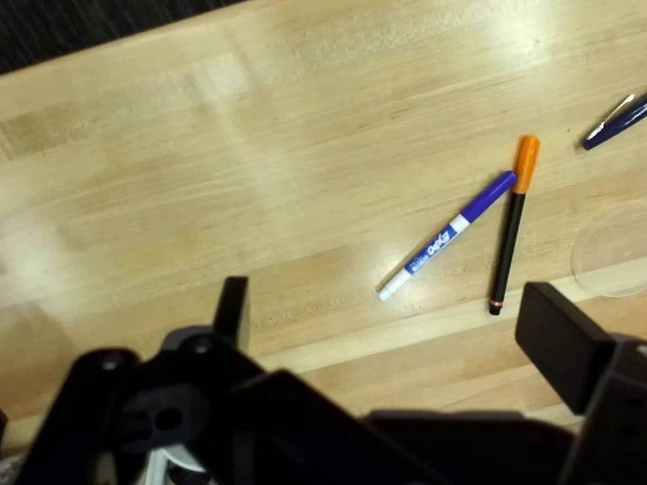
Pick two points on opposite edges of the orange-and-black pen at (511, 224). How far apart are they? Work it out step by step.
Actual span ≈ 14.2 cm
Edges: (492, 313), (532, 135)
Apparent span = √((532 − 492)² + (313 − 135)²) = 182 px
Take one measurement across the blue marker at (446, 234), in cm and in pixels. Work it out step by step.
Actual span ≈ 13.6 cm
Edges: (379, 297), (514, 173)
Apparent span = √((514 − 379)² + (297 − 173)²) = 183 px
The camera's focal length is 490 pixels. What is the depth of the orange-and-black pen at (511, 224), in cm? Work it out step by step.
Distance from the camera = focal length × actual span ÷ apparent span = 490 × 14.2 ÷ 182 = 38.2 cm
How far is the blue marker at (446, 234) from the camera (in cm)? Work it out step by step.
Distance from the camera = focal length × actual span ÷ apparent span = 490 × 13.6 ÷ 183 = 36.4 cm
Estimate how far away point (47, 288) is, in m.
0.387
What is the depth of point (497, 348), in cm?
42.5
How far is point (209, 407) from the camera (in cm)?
10.4
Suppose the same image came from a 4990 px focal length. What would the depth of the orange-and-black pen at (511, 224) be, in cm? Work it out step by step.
Distance from the camera = focal length × actual span ÷ apparent span = 4990 × 14.2 ÷ 182 = 389.3 cm
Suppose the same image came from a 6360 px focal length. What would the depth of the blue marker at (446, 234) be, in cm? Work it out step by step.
Distance from the camera = focal length × actual span ÷ apparent span = 6360 × 13.6 ÷ 183 = 472.7 cm
